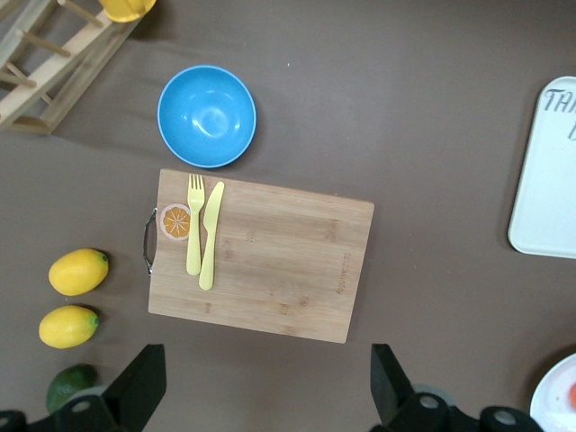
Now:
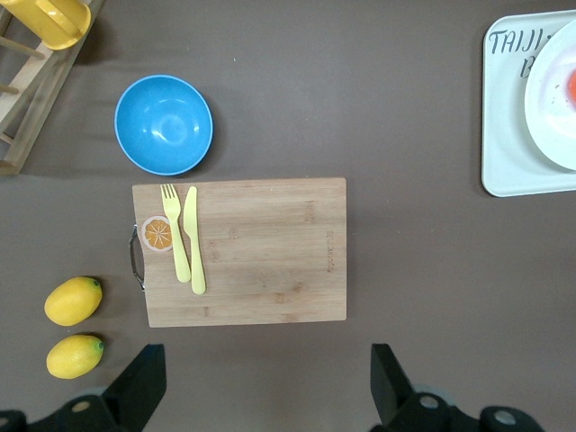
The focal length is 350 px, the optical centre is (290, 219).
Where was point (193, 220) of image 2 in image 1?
[214, 215]
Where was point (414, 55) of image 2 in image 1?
[467, 96]
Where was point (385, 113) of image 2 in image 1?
[427, 148]
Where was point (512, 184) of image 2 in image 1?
[537, 243]
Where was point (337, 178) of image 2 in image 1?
[365, 202]
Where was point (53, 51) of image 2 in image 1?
[112, 22]
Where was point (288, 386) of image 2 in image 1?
[273, 397]
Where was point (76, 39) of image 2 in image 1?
[138, 14]
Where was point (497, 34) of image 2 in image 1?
[553, 92]
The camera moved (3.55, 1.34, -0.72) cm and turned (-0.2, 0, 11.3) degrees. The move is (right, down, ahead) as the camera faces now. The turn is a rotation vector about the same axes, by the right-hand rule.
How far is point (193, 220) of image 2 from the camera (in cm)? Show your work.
Match in image 1: (214, 215)
Lens distortion: small
With the camera's turn undone = (214, 215) rotated by (0.2, 0, -11.3) degrees = (215, 229)
Parallax in x = 215 - 193 = 22 px
Pixels from centre = 215 - 290 = -75 px
Depth = (focal length · move right - pixels from centre · move ahead) / parallax = (350 · 3.55 - (-75) · (-0.72)) / 22 = (1242.5 - 54) / 22 = 1188.5 / 22 = 54.0 cm
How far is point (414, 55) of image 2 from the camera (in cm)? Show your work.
Match in image 1: (467, 96)
Lens distortion: small
With the camera's turn undone = (467, 96) rotated by (0.2, 0, -11.3) degrees = (440, 62)
Parallax in x = 440 - 414 = 26 px
Pixels from centre = 440 - 290 = 150 px
Depth = (focal length · move right - pixels from centre · move ahead) / parallax = (350 · 3.55 - 150 · (-0.72)) / 26 = (1242.5 - (-108)) / 26 = 1350.5 / 26 = 51.9 cm
